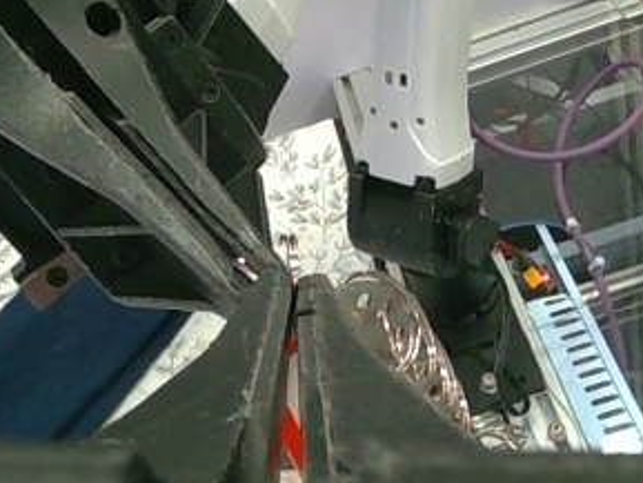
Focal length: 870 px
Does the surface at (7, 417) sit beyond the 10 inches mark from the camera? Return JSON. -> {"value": true}
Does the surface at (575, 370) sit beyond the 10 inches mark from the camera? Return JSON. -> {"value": true}
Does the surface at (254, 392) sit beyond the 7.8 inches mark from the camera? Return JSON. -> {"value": false}
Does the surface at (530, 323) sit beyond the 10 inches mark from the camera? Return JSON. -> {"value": true}
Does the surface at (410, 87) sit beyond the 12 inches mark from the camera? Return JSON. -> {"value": true}
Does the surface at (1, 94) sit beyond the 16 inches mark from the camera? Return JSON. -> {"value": false}
